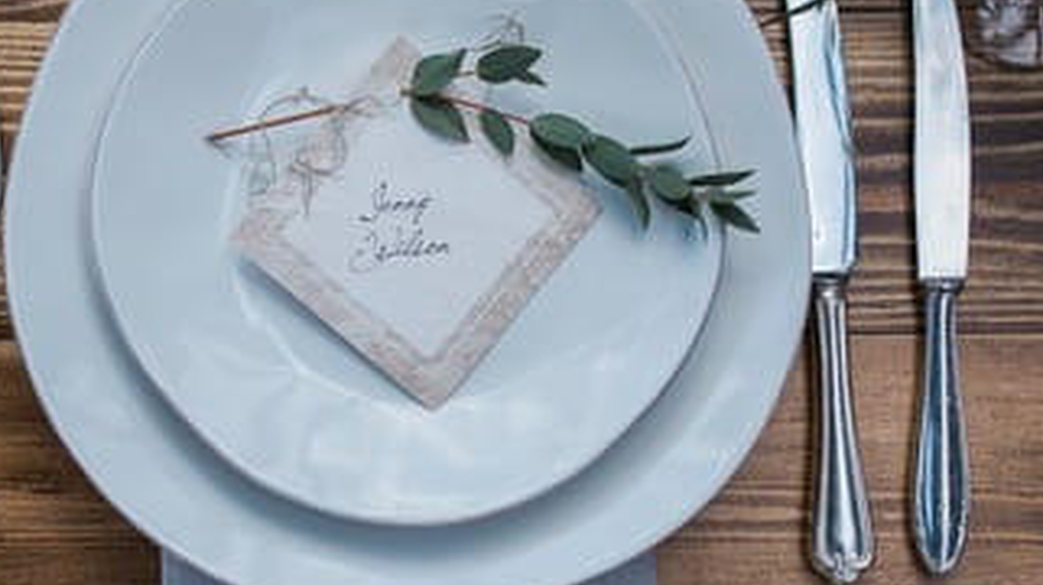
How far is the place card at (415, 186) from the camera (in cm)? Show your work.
Edge pixels: (208, 137), (483, 361)
Real size: about 13.7 cm
Size in the image = sqrt((483 - 208)^2 + (361 - 137)^2) = 355 px
Focal length: about 1520 px
Depth = focal length * real size / size in the image = 1520 * 13.7 / 355 = 58.7 cm
